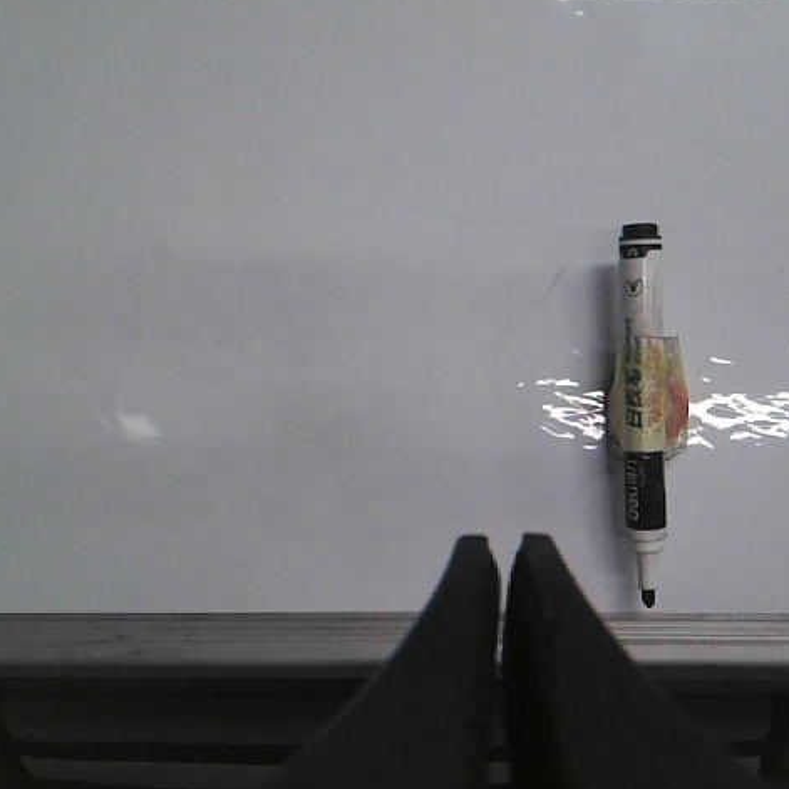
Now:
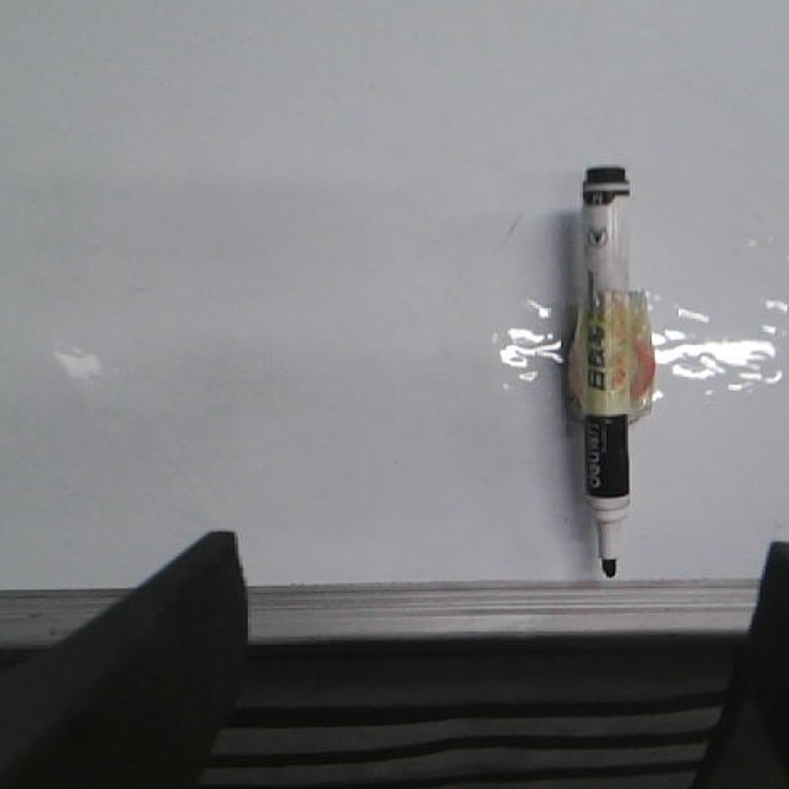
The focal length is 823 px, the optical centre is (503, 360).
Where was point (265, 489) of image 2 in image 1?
[327, 521]
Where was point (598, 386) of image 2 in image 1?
[636, 424]
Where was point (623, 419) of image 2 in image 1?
[660, 456]
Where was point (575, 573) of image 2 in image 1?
[616, 605]
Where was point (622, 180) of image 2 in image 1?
[654, 235]
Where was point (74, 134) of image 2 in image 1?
[167, 200]
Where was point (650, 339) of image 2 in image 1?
[684, 381]
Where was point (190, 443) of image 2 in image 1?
[260, 477]
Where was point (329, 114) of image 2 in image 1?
[391, 181]
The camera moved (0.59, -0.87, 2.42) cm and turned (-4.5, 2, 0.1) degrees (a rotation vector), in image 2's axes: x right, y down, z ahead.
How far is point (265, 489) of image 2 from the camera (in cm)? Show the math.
Match in image 1: (327, 521)
Lens distortion: small
With the camera's turn undone = (327, 521) rotated by (4.5, -2, -0.1) degrees = (299, 456)
Shift in x = 299 - 265 = 34 px
Pixels from centre = 299 - 503 = -204 px
Depth = (focal length · move right - pixels from centre · move ahead) / shift = (823 · 0.59 - (-204) · 2.42) / 34 = (485.57 - (-493.68)) / 34 = 979.25 / 34 = 28.8 cm
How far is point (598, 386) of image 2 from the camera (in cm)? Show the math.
Match in image 1: (636, 424)
Lens distortion: small
With the camera's turn undone = (636, 424) rotated by (4.5, -2, -0.1) degrees = (606, 359)
Shift in y = 359 - 386 = -27 px
Pixels from centre = 359 - 360 = -1 px
Depth = (focal length · move down - pixels from centre · move ahead) / shift = (823 · (-0.87) - (-1) · 2.42) / (-27) = (-716.01 - (-2.42)) / (-27) = -713.59 / (-27) = 26.4 cm
